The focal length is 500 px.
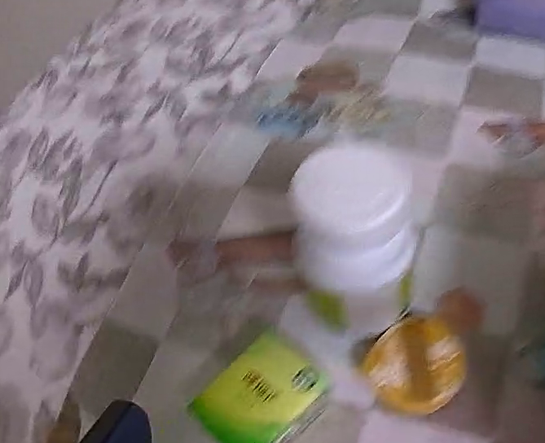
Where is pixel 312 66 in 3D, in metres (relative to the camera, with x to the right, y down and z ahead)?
(0.033, -0.141, 0.438)

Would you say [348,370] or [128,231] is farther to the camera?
[128,231]

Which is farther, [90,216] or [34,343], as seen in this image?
[90,216]

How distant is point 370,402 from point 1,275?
30.9 centimetres

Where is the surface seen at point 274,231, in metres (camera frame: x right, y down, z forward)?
(0.001, 0.007, 0.333)

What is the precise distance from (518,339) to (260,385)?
14.6cm

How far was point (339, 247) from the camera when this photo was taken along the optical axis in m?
0.21

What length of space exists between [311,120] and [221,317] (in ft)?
0.58

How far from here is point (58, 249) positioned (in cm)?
37.2

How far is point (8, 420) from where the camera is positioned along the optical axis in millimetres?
291

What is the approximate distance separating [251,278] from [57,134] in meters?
0.28

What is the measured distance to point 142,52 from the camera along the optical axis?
1.718 ft

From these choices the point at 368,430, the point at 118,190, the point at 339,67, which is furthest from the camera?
the point at 339,67

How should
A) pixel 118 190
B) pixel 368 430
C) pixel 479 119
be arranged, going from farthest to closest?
pixel 118 190, pixel 479 119, pixel 368 430

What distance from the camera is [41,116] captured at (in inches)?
19.63

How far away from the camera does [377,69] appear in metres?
0.42

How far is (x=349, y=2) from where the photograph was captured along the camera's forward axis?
501 millimetres

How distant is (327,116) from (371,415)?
0.24 meters

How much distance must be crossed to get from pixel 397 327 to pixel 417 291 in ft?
0.12

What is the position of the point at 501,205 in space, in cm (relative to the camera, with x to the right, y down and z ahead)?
(15.1, -1.2, 30.7)

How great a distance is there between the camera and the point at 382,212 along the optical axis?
198mm

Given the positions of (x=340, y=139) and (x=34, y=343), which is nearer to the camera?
(x=34, y=343)

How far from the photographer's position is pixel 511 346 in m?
0.25
